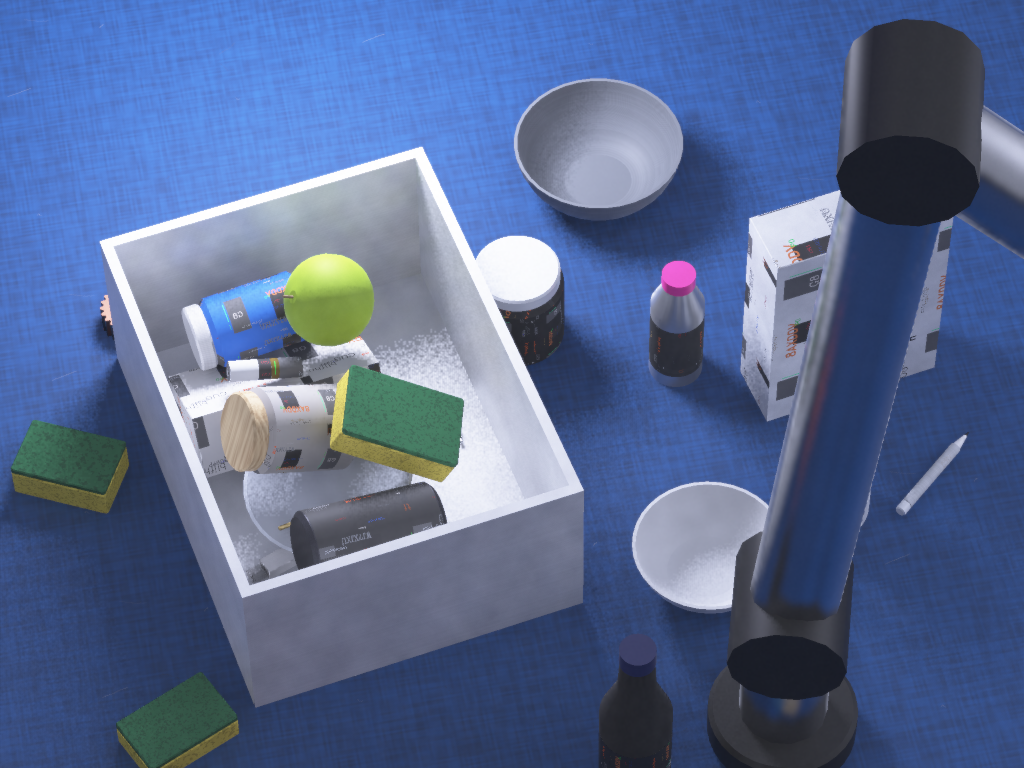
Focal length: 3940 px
viewer distance to the point at [125, 326]:
3.45 m
the jar at [240, 323] distance to camera:
3.46 m
the bottle at [676, 327] depth (from camera):
3.49 m
the sponge at [70, 466] distance from viewpoint:
3.47 m
d(the sponge at [70, 466], the bottle at [676, 327]):
0.55 m
